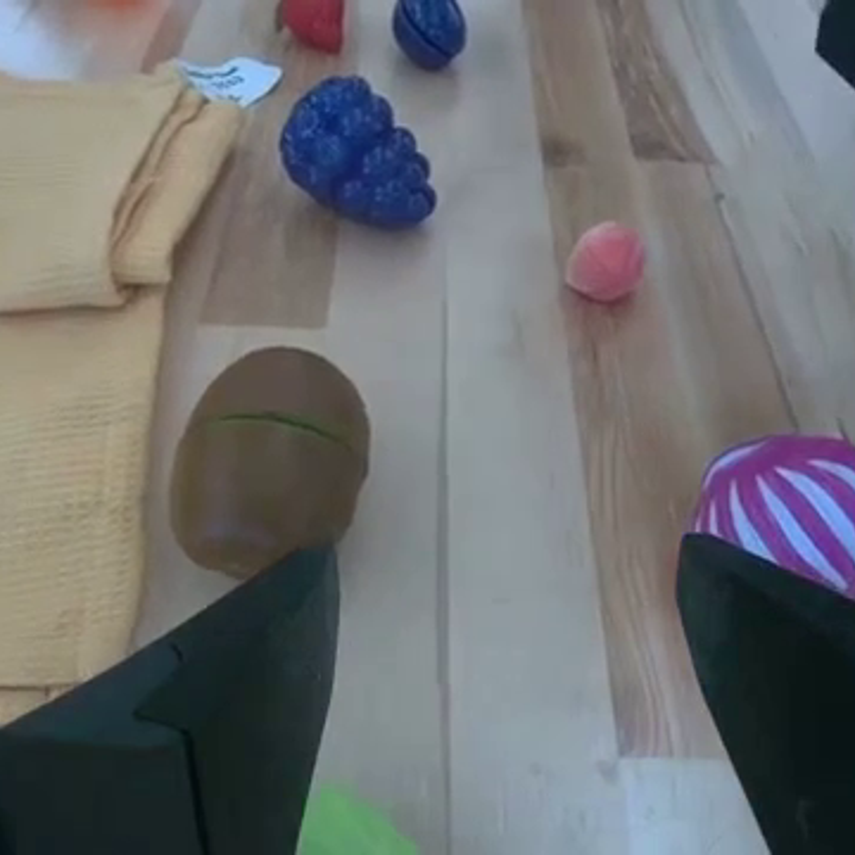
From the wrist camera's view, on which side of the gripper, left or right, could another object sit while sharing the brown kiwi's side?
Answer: left
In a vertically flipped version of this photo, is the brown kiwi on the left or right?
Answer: left
